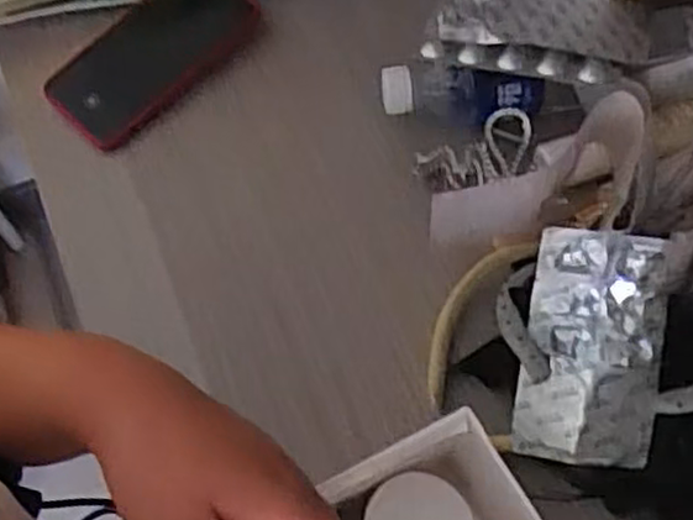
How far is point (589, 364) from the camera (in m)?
0.49
